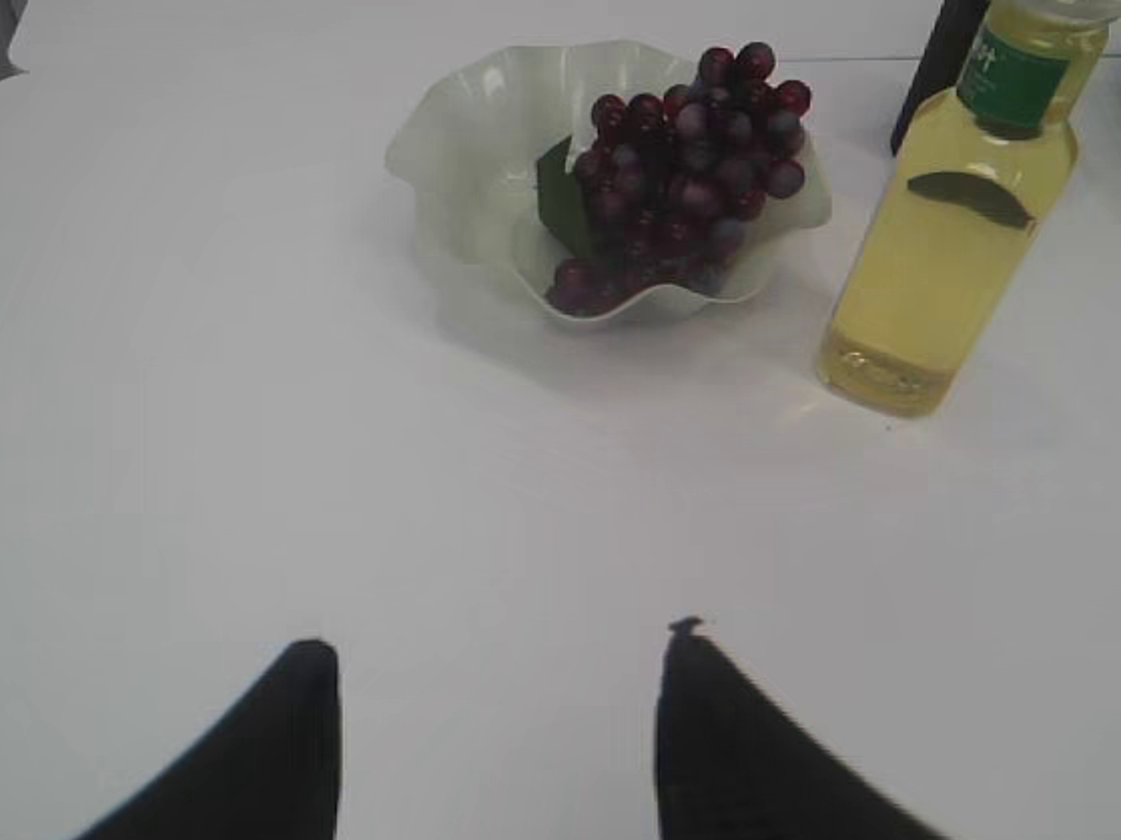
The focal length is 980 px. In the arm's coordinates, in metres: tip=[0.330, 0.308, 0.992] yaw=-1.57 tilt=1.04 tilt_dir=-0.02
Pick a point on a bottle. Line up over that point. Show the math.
Bottle: at (989, 149)
Where the gripper would land: below the image
Offset right in the image ~ 0.181 m
Offset up in the image ~ 0.258 m
Image right, in the arm's axes = (cos(yaw), sin(yaw)) = (cos(-1.57), sin(-1.57)) = (0.001, -1.000)
Image up, in the arm's axes = (-sin(yaw), cos(yaw)) = (1.000, 0.001)
Move = offset right * image right + offset up * image up = 0.181 * (0.001, -1.000) + 0.258 * (1.000, 0.001) = (0.258, -0.181) m
Goal = tip + move = (0.330, 0.308) + (0.258, -0.181) = (0.588, 0.127) m
Length of the move = sqrt(0.258**2 + (-0.181)**2) = 0.315 m
Lined up already (within 0.02 m)? 0.315 >= 0.02, so no
